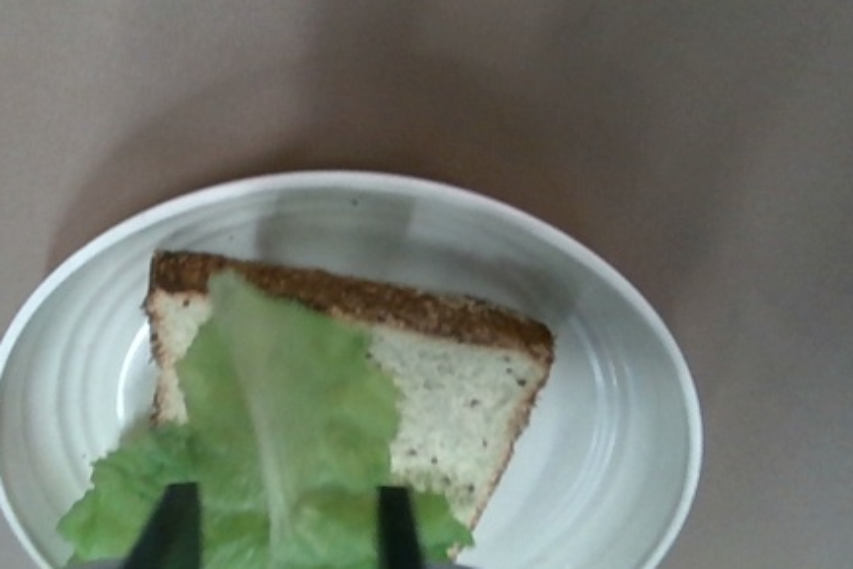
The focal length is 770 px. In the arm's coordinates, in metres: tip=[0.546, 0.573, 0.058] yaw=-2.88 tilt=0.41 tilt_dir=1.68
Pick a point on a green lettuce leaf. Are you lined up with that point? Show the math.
Green lettuce leaf: at (286, 436)
Where the gripper would land: (291, 531)
Gap right in the image ≈ -0.002 m
Gap up in the image ≈ 0.021 m
Image right, in the arm's axes = (cos(yaw), sin(yaw)) = (cos(-2.88), sin(-2.88)) = (-0.966, -0.259)
Image up, in the arm's axes = (-sin(yaw), cos(yaw)) = (0.259, -0.966)
Move = gap right × image right + gap up × image up = -0.002 × (-0.966, -0.259) + 0.021 × (0.259, -0.966) = (0.007, -0.020) m
New position = tip + move = (0.546, 0.573) + (0.007, -0.020) = (0.553, 0.553) m
Length of the move = √(0.007² + (-0.020)²) = 0.021 m
Lined up (within 0.02 m)? 0.021 ≥ 0.02, so no
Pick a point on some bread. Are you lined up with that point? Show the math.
Bread: at (465, 359)
Where the gripper would land: (291, 531)
Gap right in the image ≈ 0.041 m
Gap up in the image ≈ 0.010 m
Image right, in the arm's axes = (cos(yaw), sin(yaw)) = (cos(-2.88), sin(-2.88)) = (-0.966, -0.259)
Image up, in the arm's axes = (-sin(yaw), cos(yaw)) = (0.259, -0.966)
Move = gap right × image right + gap up × image up = 0.041 × (-0.966, -0.259) + 0.010 × (0.259, -0.966) = (-0.037, -0.020) m
New position = tip + move = (0.546, 0.573) + (-0.037, -0.020) = (0.509, 0.553) m
Length of the move = √((-0.037)² + (-0.020)²) = 0.042 m
Lined up (within 0.02 m)? 0.042 ≥ 0.02, so no
